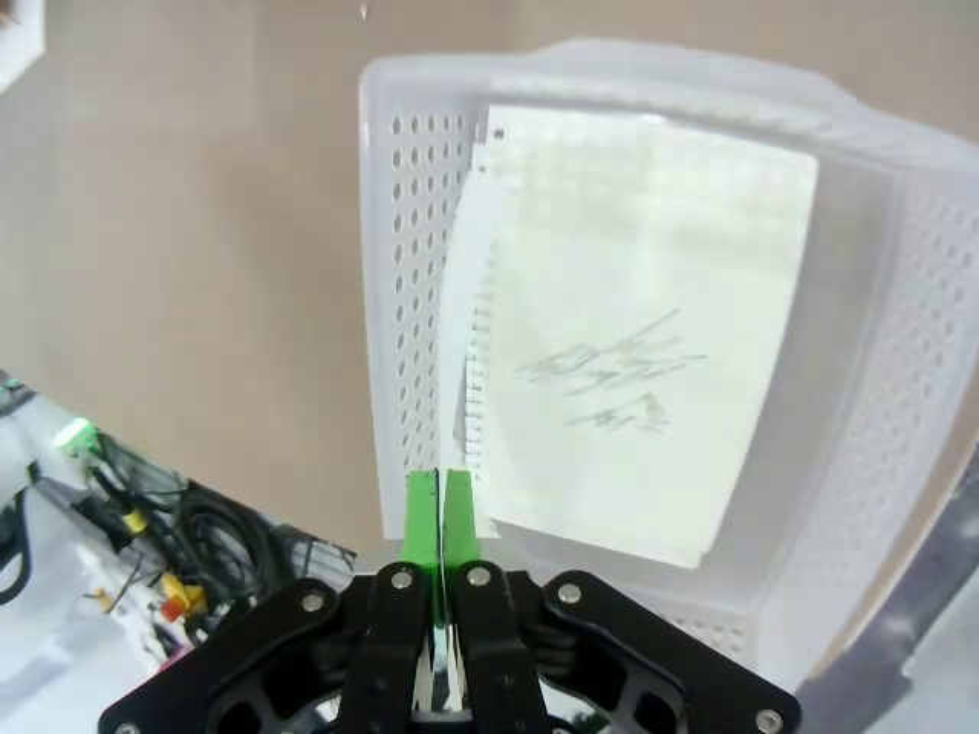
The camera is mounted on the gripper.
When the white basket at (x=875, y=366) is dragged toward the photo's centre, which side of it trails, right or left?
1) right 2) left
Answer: 1) right
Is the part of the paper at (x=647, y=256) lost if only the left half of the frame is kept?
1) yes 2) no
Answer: 1) yes
